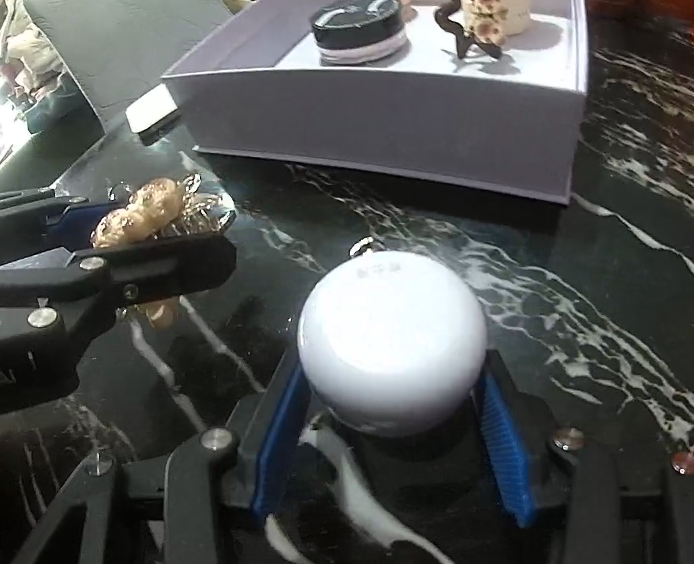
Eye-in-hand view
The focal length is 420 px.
Identify whichever of the point at (232, 337) and the point at (230, 486) lies farther from the camera.
point at (232, 337)
Tell me the distance from the viewpoint to the point at (469, 381). Use millimetres. Number only.
95
quick q: the point at (119, 390) under 400 millimetres from the cam? Return a boolean.
True
Give the 3D distance separating the point at (469, 381) and the point at (451, 5). Use millimetres. Number only.
232
